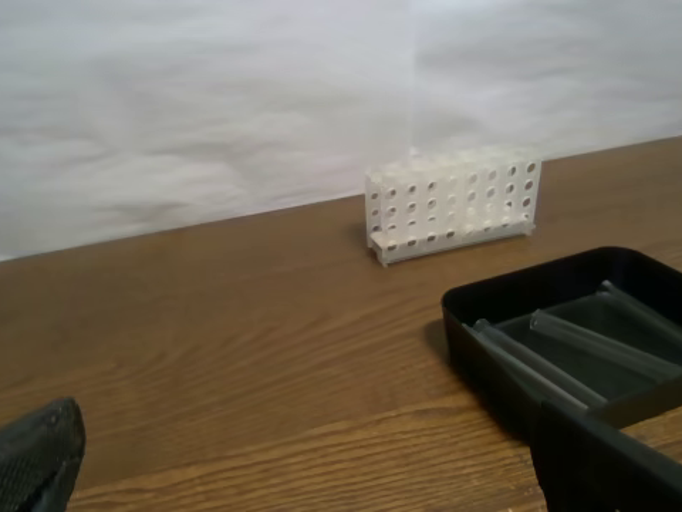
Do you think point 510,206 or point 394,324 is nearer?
point 394,324

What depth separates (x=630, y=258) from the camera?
393 millimetres

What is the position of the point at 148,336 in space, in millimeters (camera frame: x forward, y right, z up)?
(411, -178, -74)

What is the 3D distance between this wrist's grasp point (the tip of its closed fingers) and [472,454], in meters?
0.229

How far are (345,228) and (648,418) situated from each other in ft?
1.178

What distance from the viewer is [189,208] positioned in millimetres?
606

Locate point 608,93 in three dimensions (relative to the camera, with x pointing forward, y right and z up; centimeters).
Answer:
(70.2, 39.0, 23.8)

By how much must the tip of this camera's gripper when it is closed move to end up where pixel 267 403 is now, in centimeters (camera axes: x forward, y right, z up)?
(23.7, -4.6, -7.2)

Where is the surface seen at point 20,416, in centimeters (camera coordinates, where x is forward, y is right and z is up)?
(33.4, -24.8, -12.4)

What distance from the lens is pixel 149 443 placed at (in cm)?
30.7

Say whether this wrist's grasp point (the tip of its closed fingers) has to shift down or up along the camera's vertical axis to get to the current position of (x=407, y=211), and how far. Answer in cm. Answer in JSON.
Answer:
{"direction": "up", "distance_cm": 8.2}

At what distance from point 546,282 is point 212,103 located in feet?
1.380

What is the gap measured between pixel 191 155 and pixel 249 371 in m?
0.329

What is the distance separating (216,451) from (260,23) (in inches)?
18.24

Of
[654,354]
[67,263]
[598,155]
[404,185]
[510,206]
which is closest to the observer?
[654,354]

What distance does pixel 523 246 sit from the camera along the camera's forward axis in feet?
1.662

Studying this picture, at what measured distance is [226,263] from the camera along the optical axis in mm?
521

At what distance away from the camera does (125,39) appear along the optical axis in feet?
1.626

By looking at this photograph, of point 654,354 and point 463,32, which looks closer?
point 654,354

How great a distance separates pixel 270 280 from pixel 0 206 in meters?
0.364

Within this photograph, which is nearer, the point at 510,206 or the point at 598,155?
the point at 510,206

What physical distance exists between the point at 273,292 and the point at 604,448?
1.318 ft

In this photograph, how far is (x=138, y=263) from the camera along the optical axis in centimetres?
53.5

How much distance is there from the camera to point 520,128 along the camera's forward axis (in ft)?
2.265

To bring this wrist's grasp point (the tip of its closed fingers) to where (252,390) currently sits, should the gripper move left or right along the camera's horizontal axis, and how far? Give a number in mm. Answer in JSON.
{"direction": "left", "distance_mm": 60}

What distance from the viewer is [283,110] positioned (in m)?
0.583

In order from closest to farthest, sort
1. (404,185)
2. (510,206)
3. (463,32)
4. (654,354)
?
(654,354), (404,185), (510,206), (463,32)
